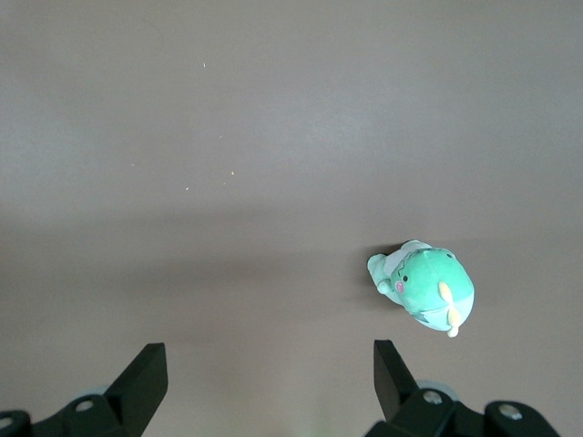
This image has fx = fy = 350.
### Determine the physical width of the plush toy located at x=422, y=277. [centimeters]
Best guess: 9.8 centimeters.

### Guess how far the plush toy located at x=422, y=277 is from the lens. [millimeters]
461 millimeters or so.

